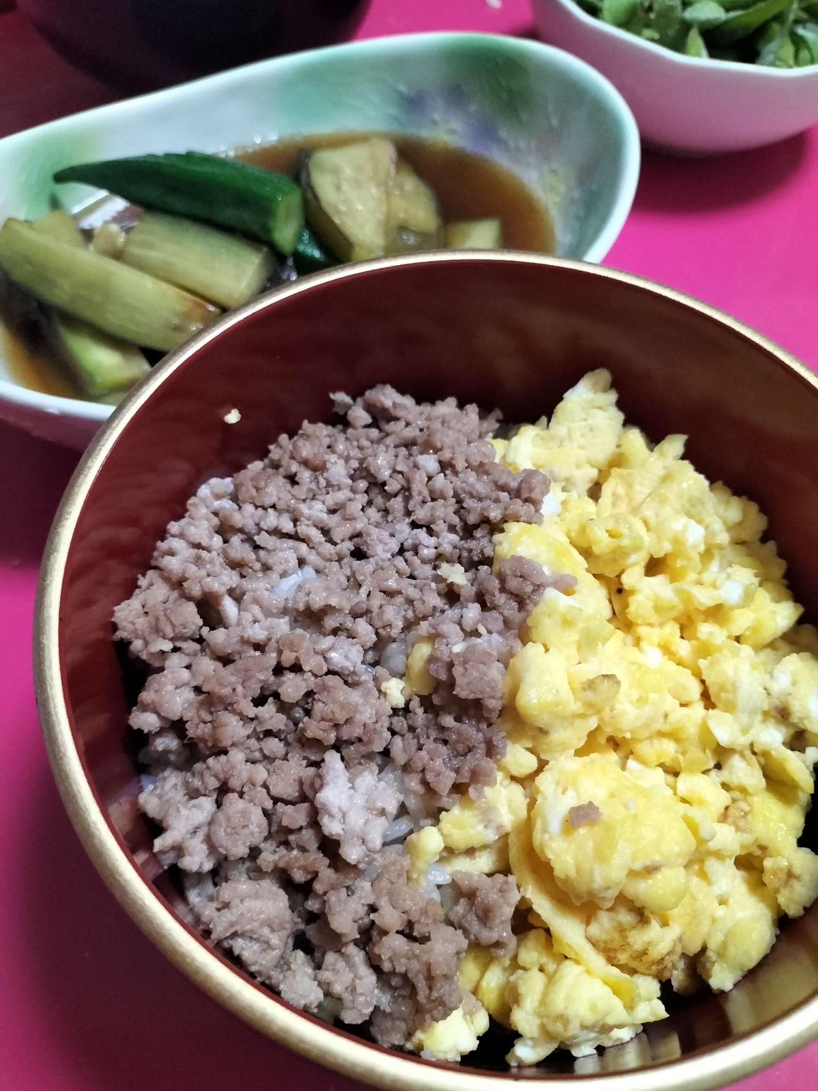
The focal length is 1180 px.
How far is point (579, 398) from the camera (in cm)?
21.7
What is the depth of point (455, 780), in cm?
18.9
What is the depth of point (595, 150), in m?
0.270
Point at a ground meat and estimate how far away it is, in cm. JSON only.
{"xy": [327, 697], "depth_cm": 19.1}
